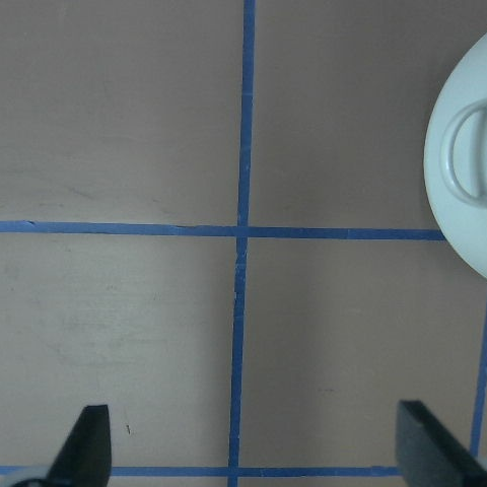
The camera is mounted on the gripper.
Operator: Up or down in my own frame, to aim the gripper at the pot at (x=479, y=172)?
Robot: up
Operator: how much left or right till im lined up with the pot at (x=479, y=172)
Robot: right by 6.7 in
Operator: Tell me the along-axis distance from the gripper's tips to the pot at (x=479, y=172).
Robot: ~6.7 in
